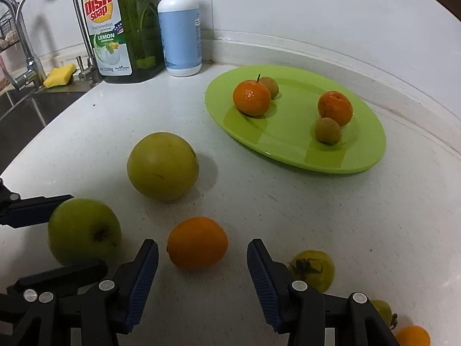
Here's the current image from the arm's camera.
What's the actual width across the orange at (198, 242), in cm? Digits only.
3.5
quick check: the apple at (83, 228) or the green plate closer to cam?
apple
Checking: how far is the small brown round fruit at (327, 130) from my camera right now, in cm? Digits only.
17.9
